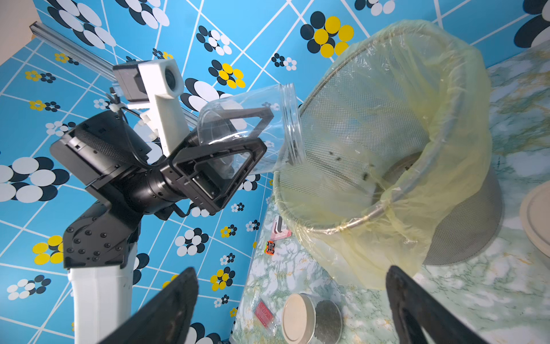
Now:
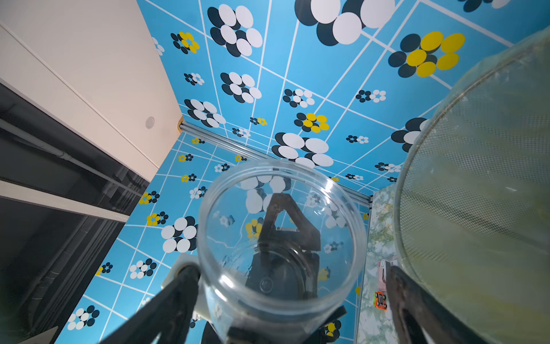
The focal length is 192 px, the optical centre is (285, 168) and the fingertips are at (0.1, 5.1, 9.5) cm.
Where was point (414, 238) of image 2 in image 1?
[289, 177]
